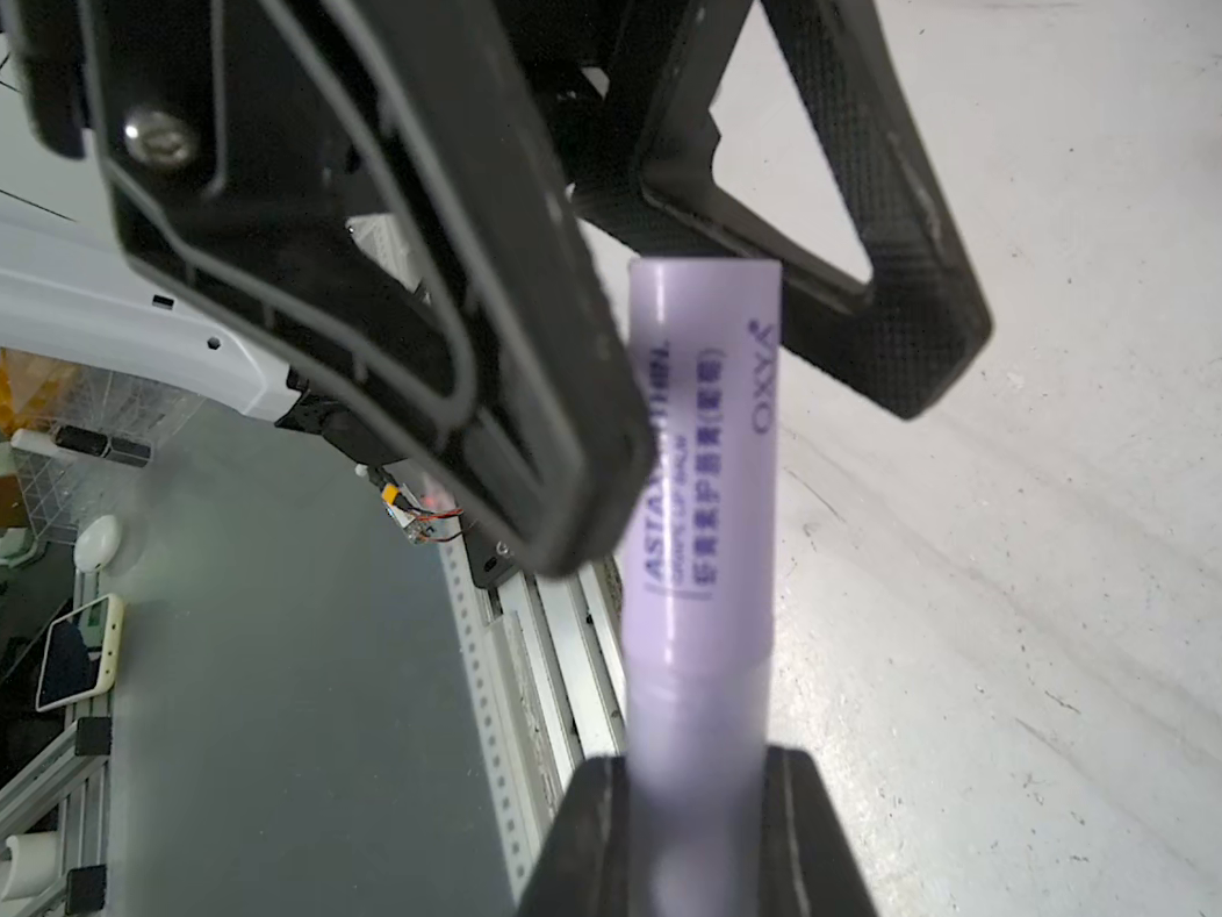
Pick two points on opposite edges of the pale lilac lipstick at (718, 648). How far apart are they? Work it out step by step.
True size ≈ 1.5 cm
Edges: (622, 646), (773, 650)
Apparent size = √((773 − 622)² + (650 − 646)²) = 151 px
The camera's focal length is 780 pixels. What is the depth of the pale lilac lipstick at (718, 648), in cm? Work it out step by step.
Depth = focal length × true size / apparent size = 780 × 1.5 / 151 = 7.7 cm
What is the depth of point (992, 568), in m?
0.333
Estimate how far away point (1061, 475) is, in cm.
33.0
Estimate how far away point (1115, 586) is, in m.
0.306
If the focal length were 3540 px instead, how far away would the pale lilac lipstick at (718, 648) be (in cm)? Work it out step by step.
Depth = focal length × true size / apparent size = 3540 × 1.5 / 151 = 35.2 cm
